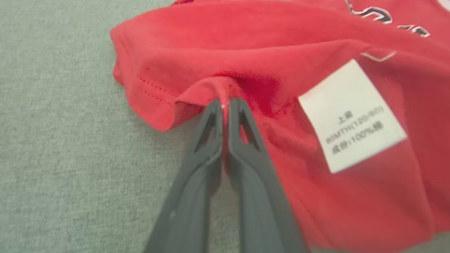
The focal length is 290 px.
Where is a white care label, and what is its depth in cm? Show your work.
Position in the image: (352, 113)
Endpoints: (318, 137), (382, 97)
Span in the image = √((382 − 318)² + (137 − 97)²) = 75 px
Actual span ≈ 2.6 cm
Depth = focal length × actual span / span in the image = 290 × 2.6 / 75 = 10.1 cm
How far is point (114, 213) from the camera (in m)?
0.13
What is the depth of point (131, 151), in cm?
15.1
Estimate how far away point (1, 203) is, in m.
0.13
